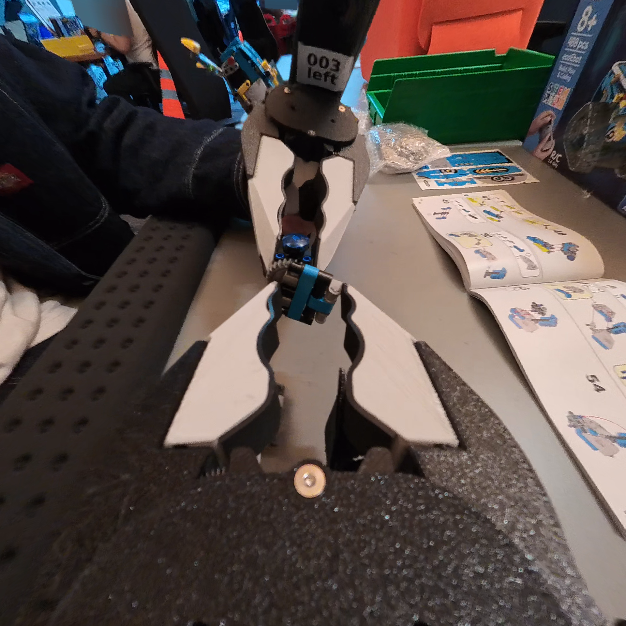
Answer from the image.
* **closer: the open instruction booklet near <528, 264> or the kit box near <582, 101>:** open instruction booklet
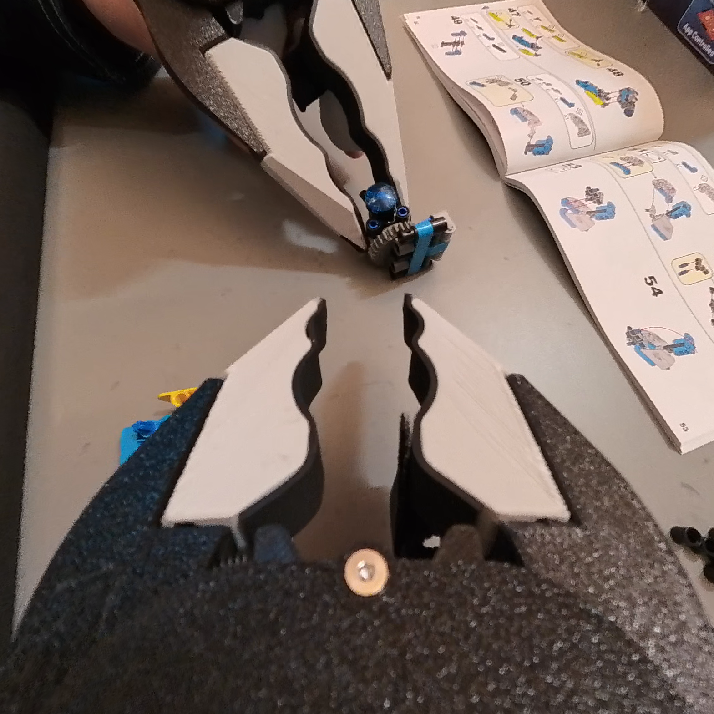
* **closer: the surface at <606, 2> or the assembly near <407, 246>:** assembly near <407, 246>
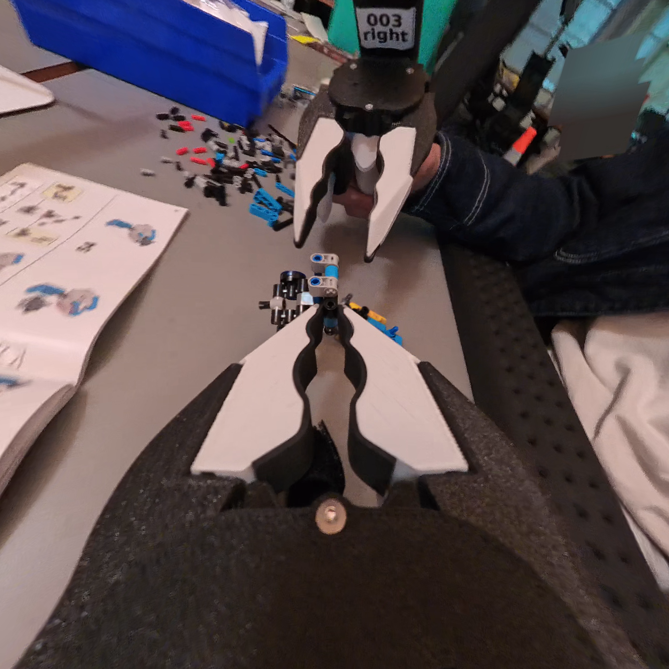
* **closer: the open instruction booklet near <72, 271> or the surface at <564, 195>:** open instruction booklet near <72, 271>
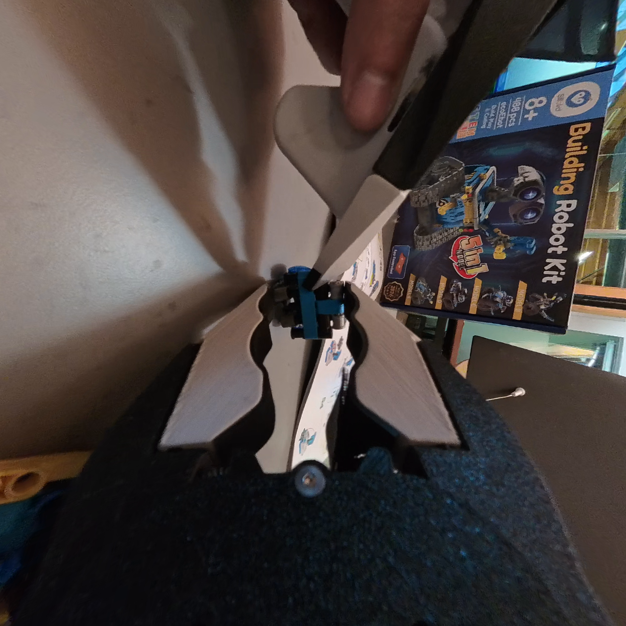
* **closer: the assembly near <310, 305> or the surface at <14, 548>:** surface at <14, 548>
